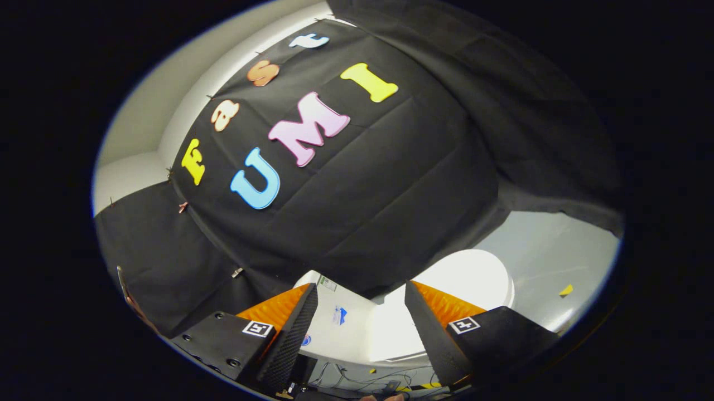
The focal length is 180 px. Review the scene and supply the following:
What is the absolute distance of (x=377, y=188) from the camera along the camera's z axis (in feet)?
2.781

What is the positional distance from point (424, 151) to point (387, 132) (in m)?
0.204

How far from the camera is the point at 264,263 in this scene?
40.65 inches

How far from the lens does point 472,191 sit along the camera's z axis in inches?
33.94

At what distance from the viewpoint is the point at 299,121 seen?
0.772 m

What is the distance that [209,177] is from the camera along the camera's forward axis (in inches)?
34.86

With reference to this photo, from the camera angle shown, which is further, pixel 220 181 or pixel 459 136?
pixel 220 181

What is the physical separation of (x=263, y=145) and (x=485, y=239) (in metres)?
1.433

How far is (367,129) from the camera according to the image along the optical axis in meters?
0.767

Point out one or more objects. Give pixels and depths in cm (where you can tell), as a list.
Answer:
- white tank (338, 314): 45.8 cm
- pale grey floor (553, 251)

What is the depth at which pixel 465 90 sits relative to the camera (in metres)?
0.577

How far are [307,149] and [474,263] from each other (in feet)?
2.852

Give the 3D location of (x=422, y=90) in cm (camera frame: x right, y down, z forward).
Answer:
(30.3, -67.6, 69.4)

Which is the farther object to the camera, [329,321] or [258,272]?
[258,272]

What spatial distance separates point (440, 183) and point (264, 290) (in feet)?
4.591

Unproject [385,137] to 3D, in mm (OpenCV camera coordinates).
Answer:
(106, -368, 775)

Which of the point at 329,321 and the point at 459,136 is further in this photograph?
the point at 459,136

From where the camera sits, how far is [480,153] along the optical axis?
791 mm
